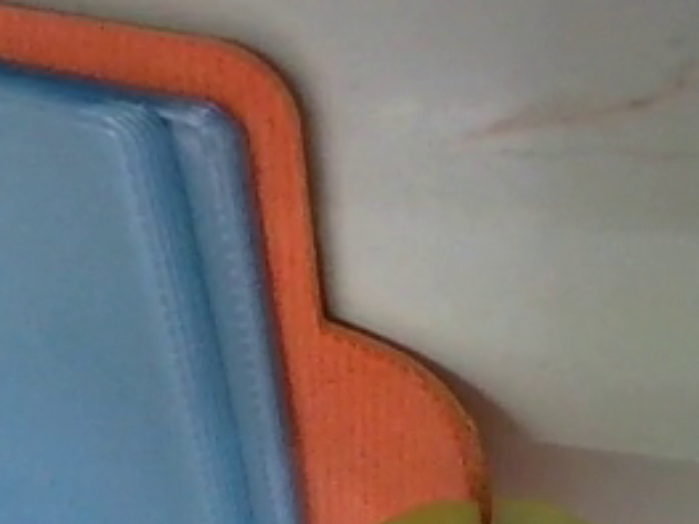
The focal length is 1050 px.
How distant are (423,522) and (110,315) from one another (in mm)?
38

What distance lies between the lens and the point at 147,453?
117mm

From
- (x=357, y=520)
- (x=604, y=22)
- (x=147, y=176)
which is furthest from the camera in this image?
(x=357, y=520)

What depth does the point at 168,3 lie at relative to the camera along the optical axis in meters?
0.090

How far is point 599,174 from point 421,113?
0.051 feet

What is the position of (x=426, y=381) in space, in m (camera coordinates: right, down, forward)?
(0.008, 0.011, 0.101)

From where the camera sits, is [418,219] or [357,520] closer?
[418,219]

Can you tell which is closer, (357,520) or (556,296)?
(556,296)

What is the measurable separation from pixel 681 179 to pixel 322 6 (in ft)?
0.103

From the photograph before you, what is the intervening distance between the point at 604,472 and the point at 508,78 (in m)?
0.044

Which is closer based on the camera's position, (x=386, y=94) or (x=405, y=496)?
(x=386, y=94)

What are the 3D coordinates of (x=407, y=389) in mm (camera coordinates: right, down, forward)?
(6, 12, 102)

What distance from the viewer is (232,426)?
111 mm

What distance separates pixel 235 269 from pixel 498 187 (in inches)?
1.04

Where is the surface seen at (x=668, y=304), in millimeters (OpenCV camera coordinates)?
(27, 4, 86)

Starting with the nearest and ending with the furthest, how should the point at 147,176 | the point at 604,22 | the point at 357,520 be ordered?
the point at 604,22 < the point at 147,176 < the point at 357,520

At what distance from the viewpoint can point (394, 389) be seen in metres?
0.103

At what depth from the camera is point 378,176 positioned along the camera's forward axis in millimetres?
92

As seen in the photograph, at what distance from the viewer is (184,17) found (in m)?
0.090

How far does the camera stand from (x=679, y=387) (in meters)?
0.091

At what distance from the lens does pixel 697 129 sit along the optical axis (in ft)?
0.246

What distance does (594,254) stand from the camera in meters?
0.087
